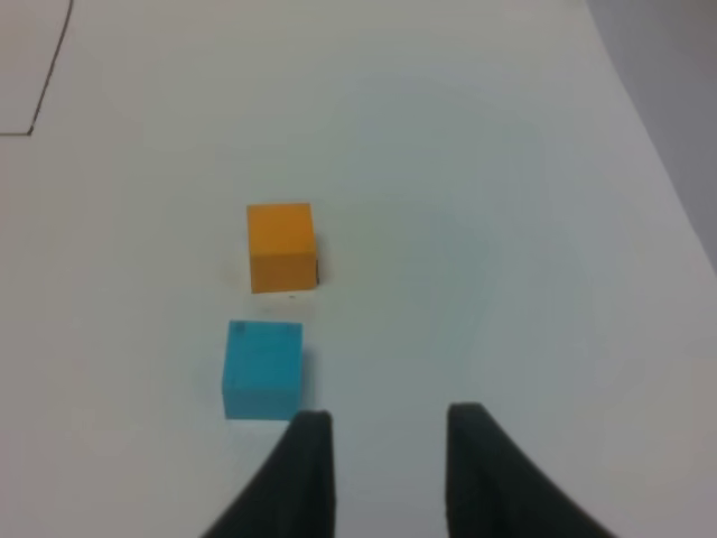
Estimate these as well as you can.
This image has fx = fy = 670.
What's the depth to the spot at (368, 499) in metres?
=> 0.351 m
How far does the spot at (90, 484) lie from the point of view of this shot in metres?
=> 0.346 m
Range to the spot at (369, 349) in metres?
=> 0.409 m
